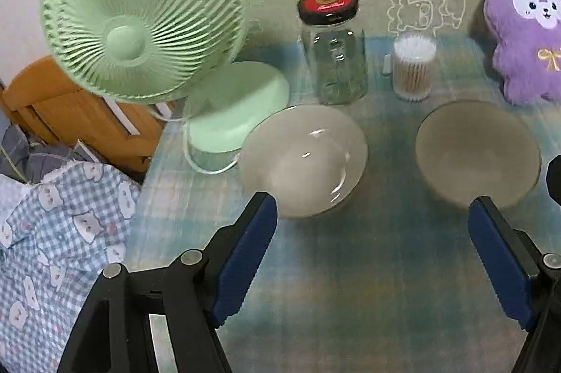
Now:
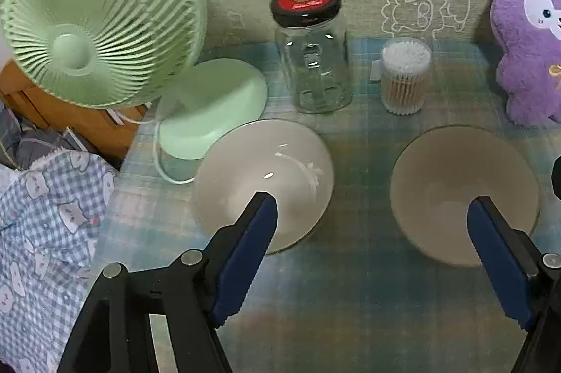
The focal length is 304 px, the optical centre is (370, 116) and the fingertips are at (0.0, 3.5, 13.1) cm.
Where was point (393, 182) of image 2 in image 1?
[417, 151]
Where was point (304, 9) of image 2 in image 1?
[329, 10]
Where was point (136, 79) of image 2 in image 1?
[188, 69]
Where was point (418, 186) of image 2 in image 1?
[437, 154]
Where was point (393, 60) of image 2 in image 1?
[405, 52]
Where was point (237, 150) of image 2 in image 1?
[274, 134]
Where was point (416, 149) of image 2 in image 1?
[433, 123]
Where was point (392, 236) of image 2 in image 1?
[416, 201]
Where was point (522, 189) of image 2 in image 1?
[524, 153]
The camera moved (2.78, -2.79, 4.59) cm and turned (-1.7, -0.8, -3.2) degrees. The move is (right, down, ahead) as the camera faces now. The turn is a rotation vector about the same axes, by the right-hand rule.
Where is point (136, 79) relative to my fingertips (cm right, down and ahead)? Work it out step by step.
Match in image 1: (188, 69)
Lens distortion: too large to triangulate
Estimated depth ≈ 18.7 cm
Right of the camera ≈ -18.6 cm
Down from the camera ≈ -2.9 cm
From the fingertips = (right, down, depth) - fingertips = (-18.6, -2.9, 18.7) - (0.0, 3.5, 13.1) = (-18.6, -6.4, 5.6) cm
Would the fingertips close on that exact spot? no
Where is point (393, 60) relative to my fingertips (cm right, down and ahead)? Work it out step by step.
Match in image 1: (405, 52)
Lens distortion: small
With the camera's turn undone = (405, 52) rotated by (1.7, 0.8, 3.2) degrees = (413, 45)
Disparity in x = 413 - 393 = 20 px
Pixels from centre = 413 - 370 = 43 px
Depth = (focal length · move right - pixels from centre · move ahead) / disparity = (304 · 2.78 - 43 · 4.59) / 20 = (845.12 - 197.37) / 20 = 647.75 / 20 = 32.4 cm
Right of the camera = (x - centre x) · depth / focal length = (393 - 370) · 32.4 / 304 = 2.5 cm
Down from the camera = (y - centre y) · depth / focal length = (60 - 116) · 32.4 / 304 = -6.0 cm
From the fingertips = (right, down, depth) - fingertips = (2.5, -6.0, 32.4) - (0.0, 3.5, 13.1) = (2.5, -9.5, 19.3) cm
Would the fingertips close on that exact spot? no
